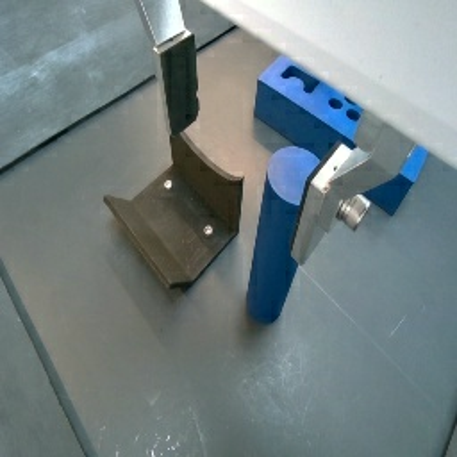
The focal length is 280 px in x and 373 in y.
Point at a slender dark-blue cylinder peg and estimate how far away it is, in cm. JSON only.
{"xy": [270, 241], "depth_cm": 20.9}
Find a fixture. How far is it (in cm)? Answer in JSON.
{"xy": [179, 218], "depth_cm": 34.5}
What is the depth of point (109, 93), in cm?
44.2
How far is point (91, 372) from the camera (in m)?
0.271
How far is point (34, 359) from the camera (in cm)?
26.1
